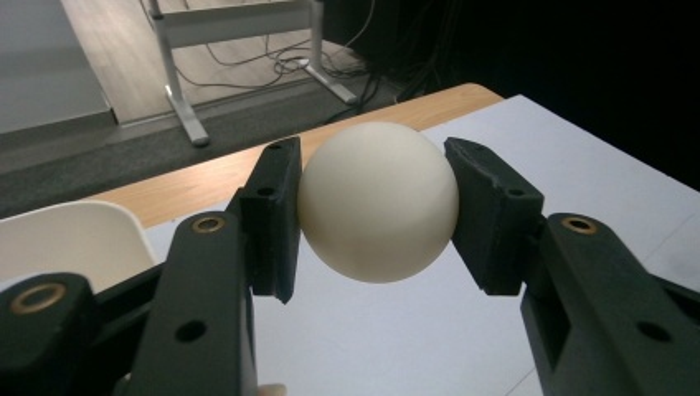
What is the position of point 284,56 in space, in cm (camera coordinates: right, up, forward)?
(-42.3, 92.2, 232.6)

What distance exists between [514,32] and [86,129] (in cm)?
184.8

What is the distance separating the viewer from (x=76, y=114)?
5.030ft

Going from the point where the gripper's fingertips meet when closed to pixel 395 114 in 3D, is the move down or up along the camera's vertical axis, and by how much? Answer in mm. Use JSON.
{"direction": "up", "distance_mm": 136}

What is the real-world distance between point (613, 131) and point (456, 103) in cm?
81.7

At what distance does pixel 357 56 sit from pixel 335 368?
2406 millimetres

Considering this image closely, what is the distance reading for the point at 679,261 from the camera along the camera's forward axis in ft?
1.283

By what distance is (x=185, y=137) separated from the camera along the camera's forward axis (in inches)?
63.32

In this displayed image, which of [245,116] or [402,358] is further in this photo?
[245,116]

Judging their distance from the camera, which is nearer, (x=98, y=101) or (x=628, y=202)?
(x=628, y=202)

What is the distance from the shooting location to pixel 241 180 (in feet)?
1.483

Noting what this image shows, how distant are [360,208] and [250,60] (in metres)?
2.414

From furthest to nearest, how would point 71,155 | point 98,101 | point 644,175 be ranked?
point 98,101
point 71,155
point 644,175

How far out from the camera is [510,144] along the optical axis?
0.530 m

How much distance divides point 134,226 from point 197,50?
8.078ft

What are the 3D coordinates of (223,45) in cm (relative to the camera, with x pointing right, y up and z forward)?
(-83.7, 101.7, 236.7)

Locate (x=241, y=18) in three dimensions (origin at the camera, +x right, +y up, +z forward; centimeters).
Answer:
(-51.0, 85.0, 168.6)

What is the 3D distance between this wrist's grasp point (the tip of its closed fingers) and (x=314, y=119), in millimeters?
1769

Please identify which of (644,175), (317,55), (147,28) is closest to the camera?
(644,175)

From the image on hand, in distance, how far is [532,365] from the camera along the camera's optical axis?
290mm

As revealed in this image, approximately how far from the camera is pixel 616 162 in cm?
52.2

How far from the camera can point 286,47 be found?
243.0 centimetres

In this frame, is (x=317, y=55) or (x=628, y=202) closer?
(x=628, y=202)

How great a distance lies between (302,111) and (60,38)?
3.329ft

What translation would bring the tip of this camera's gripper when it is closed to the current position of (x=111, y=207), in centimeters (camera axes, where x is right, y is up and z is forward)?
(-12.5, -0.9, 7.2)

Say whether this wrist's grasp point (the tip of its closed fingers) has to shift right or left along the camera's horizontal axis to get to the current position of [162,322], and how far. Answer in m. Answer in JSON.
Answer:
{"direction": "left", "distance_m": 0.032}

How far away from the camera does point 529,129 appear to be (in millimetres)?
566
